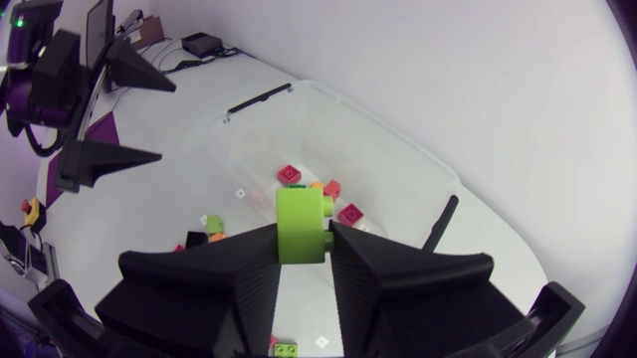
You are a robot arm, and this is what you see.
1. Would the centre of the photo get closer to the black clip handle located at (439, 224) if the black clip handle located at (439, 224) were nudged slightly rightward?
no
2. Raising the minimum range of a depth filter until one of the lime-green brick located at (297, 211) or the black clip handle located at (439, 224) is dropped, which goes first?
the lime-green brick
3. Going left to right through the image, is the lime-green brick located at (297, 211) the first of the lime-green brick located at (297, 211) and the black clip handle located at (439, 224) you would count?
yes
